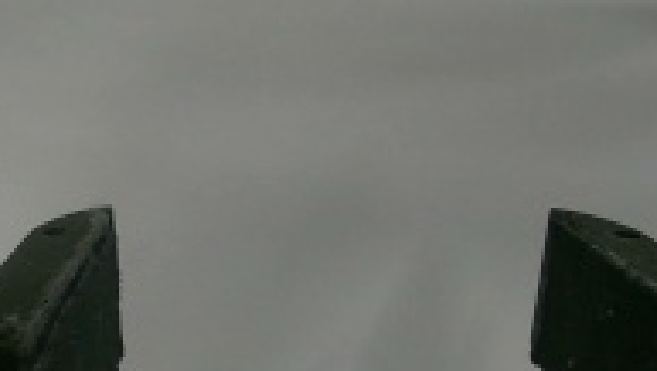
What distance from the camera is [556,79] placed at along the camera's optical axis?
22.5 centimetres

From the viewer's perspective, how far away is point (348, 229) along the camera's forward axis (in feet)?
0.593

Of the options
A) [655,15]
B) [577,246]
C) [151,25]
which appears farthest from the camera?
[655,15]

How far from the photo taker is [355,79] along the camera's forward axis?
0.217 m

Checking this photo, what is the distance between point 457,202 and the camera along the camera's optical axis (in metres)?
0.190

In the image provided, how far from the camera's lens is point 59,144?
190 millimetres

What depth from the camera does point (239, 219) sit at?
17.9cm

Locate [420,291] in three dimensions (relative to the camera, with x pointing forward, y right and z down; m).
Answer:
(0.171, 0.021, 0.024)

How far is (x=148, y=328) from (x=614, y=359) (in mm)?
101

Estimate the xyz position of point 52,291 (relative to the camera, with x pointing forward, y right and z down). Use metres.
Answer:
(0.075, -0.029, 0.011)

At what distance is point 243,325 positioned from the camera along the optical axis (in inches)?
6.31

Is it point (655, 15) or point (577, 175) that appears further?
point (655, 15)

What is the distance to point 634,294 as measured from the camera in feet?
0.277

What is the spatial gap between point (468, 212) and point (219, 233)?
6.2 cm

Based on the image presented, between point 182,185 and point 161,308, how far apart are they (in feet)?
0.118

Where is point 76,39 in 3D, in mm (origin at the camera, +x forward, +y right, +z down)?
(219, -76, -44)

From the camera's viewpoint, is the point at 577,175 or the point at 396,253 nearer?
the point at 396,253

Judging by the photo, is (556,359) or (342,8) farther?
(342,8)

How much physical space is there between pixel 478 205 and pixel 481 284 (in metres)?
0.024

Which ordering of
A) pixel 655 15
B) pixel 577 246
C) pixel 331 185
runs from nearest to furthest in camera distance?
pixel 577 246
pixel 331 185
pixel 655 15

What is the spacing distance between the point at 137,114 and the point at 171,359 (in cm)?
7.6

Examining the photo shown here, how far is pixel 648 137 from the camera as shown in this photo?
213 mm
